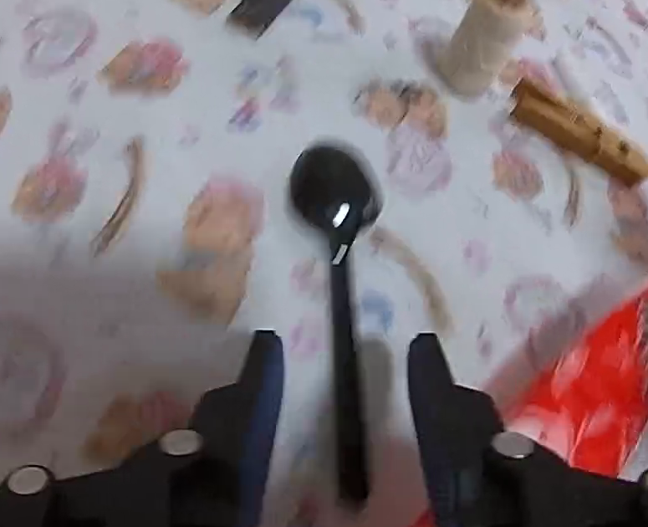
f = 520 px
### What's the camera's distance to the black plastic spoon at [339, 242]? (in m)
0.156 metres

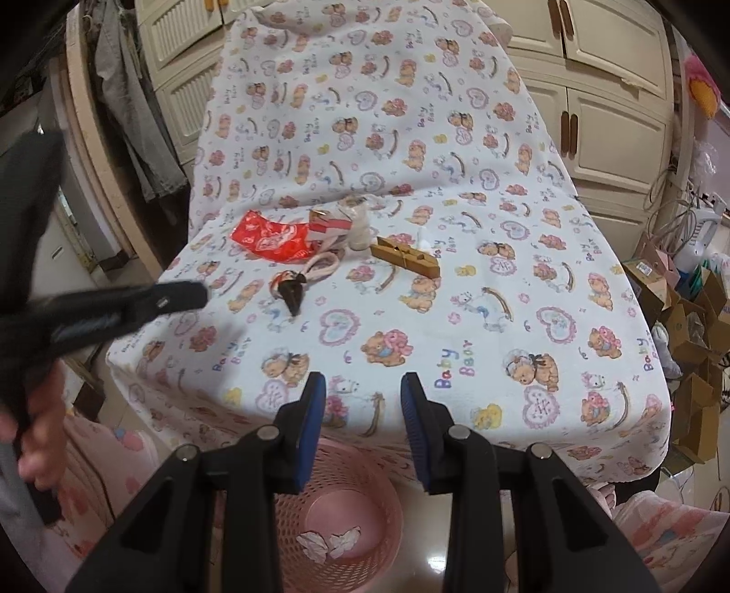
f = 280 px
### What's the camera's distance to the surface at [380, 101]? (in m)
0.305 metres

